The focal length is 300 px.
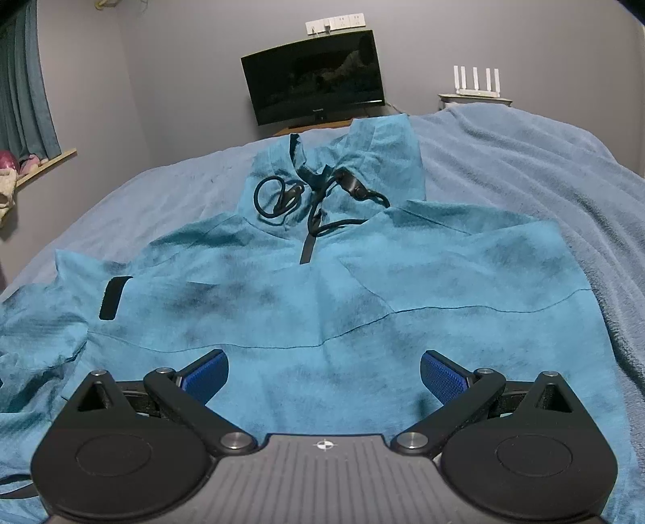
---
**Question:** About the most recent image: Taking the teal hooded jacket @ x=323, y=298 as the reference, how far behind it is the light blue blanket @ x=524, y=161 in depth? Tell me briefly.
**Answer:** The light blue blanket @ x=524, y=161 is farther by 129 millimeters.

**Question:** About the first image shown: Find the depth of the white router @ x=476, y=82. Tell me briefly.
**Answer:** Close to 1331 millimeters.

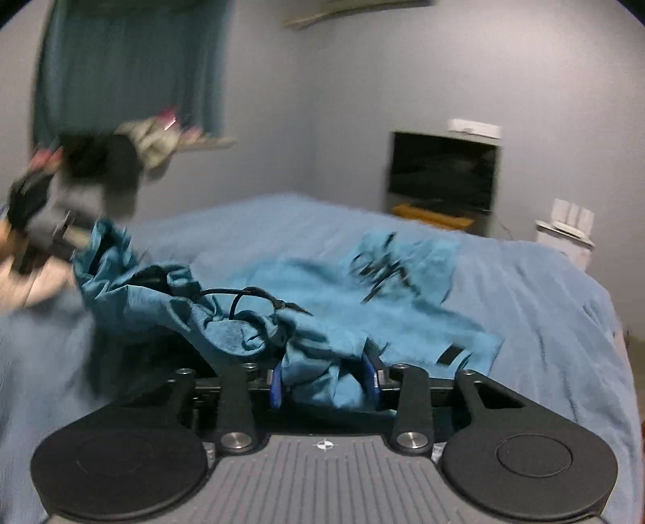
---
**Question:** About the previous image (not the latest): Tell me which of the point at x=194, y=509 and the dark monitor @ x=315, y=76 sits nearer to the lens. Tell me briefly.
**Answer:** the point at x=194, y=509

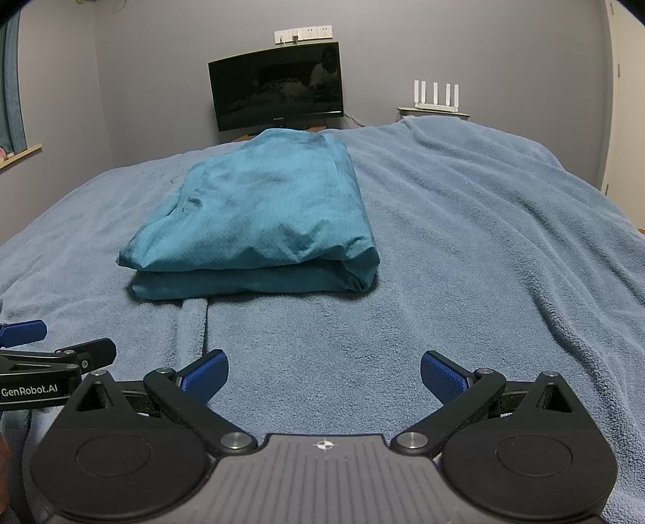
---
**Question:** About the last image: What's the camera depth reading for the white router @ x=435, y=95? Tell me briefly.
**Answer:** Looks like 1567 millimeters.

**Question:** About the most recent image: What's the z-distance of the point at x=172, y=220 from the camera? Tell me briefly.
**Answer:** Estimated at 332 millimeters.

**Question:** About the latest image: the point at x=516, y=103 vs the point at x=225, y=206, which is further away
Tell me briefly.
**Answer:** The point at x=516, y=103 is farther.

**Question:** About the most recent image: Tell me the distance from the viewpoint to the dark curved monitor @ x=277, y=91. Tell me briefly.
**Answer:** The dark curved monitor @ x=277, y=91 sits about 1536 millimeters away.

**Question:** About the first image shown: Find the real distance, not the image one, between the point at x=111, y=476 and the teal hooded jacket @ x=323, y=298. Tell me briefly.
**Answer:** ~226 millimeters

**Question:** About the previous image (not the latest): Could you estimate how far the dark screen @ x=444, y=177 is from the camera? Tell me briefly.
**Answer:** Around 1847 millimeters.

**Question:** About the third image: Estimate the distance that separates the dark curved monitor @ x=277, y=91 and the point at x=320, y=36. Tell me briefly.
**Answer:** I'd say 503 millimeters.

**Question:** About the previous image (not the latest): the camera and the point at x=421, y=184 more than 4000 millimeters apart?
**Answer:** no

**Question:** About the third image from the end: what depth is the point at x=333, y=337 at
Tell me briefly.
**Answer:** 228 millimeters from the camera.

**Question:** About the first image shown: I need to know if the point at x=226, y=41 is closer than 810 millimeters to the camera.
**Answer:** no

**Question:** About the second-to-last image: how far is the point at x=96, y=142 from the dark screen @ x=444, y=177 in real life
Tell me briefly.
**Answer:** The distance is about 2272 millimeters.

